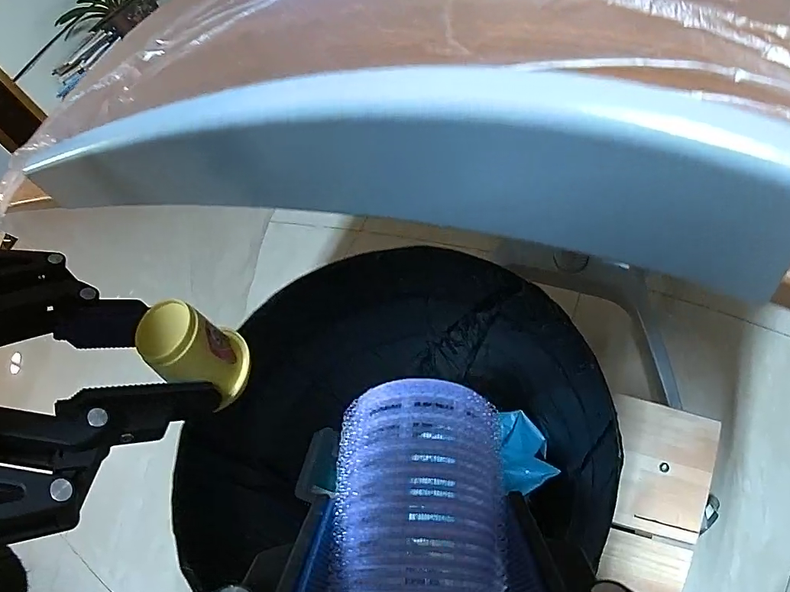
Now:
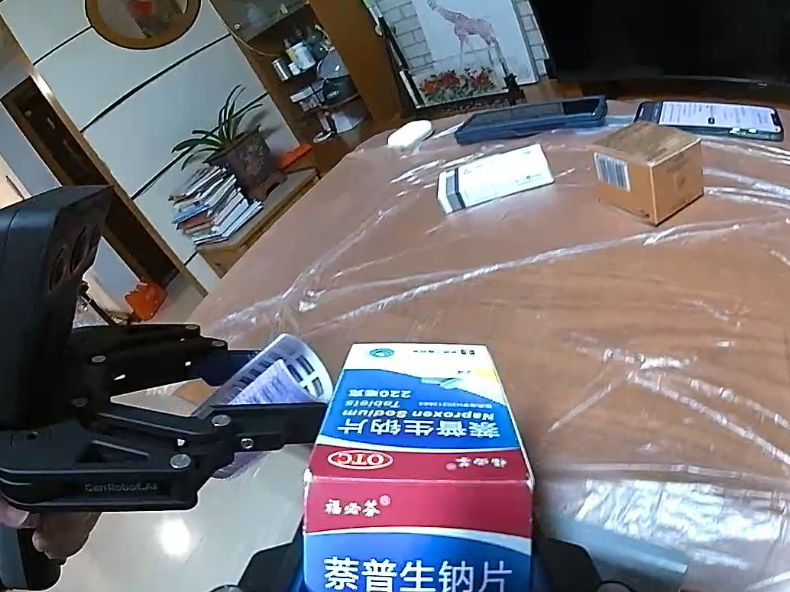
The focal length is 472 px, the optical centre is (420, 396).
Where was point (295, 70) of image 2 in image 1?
out of view
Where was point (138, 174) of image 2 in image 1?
[20, 55]
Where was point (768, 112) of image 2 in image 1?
out of view
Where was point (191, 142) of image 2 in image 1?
[76, 12]
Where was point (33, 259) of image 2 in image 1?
moved
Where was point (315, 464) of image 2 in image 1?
moved
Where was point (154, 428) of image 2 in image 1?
moved
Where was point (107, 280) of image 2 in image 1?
out of view
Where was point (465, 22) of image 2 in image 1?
out of view
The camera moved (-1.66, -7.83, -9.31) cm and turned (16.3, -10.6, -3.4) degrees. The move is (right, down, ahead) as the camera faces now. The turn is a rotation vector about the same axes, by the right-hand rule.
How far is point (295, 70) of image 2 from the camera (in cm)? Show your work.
Same point in image 1: out of view, so can't triangulate
Depth ≈ 170.0 cm
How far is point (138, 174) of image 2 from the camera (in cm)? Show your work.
Same point in image 1: (20, 55)
Lens distortion: too large to triangulate
Depth ≈ 145.0 cm
